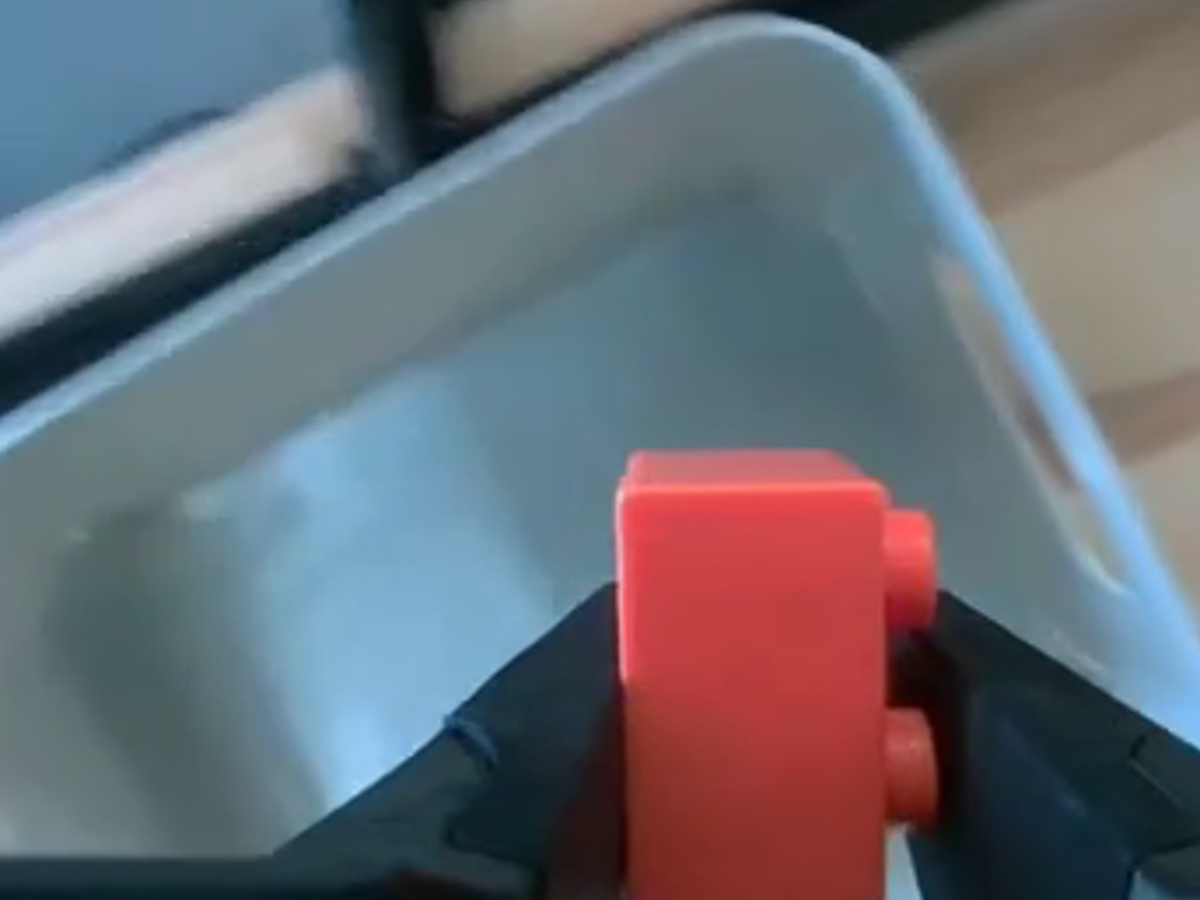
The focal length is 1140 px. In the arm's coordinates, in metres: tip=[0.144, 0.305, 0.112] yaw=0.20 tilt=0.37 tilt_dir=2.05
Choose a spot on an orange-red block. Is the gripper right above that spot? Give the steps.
Orange-red block: pixel (750, 677)
Going straight down, the gripper lands at: (778, 642)
Offset right in the picture ≈ -0.002 m
Offset up in the picture ≈ 0.002 m
Picture right, in the arm's axes = (cos(yaw), sin(yaw)) = (cos(0.20), sin(0.20)) = (0.980, 0.199)
Picture up, in the arm's axes = (-sin(yaw), cos(yaw)) = (-0.199, 0.980)
Move = offset right × picture right + offset up × picture up = -0.002 × (0.980, 0.199) + 0.002 × (-0.199, 0.980) = (-0.002, 0.002) m
Goal = tip + move = (0.144, 0.305) + (-0.002, 0.002) = (0.142, 0.307) m
Length of the move = √((-0.002)² + 0.002²) = 0.003 m
Lined up (within 0.02 m)? 0.003 < 0.02, so yes
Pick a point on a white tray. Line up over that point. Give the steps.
White tray: pixel (421, 506)
Going straight down, the gripper lands at: (778, 642)
Offset right in the picture ≈ -0.077 m
Offset up in the picture ≈ 0.006 m
Picture right, in the arm's axes = (cos(yaw), sin(yaw)) = (cos(0.20), sin(0.20)) = (0.980, 0.199)
Picture up, in the arm's axes = (-sin(yaw), cos(yaw)) = (-0.199, 0.980)
Move = offset right × picture right + offset up × picture up = -0.077 × (0.980, 0.199) + 0.006 × (-0.199, 0.980) = (-0.077, -0.009) m
Goal = tip + move = (0.144, 0.305) + (-0.077, -0.009) = (0.067, 0.296) m
Length of the move = √((-0.077)² + (-0.009)²) = 0.078 m
Lined up already (within 0.02 m)? 0.078 ≥ 0.02, so no
